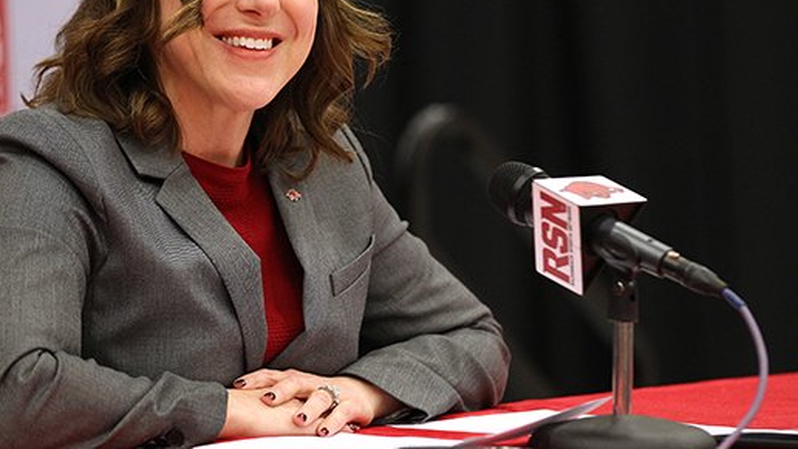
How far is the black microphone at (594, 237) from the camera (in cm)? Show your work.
Edge pixels: (490, 180), (727, 288)
Real size parallel to the image plane ≈ 30.4 cm
Size in pixels = √((727 - 490)² + (288 - 180)²) = 260 px
Focal length ≈ 3170 px
Depth = focal length · real size / size in pixels = 3170 · 30.4 / 260 = 370.6 cm
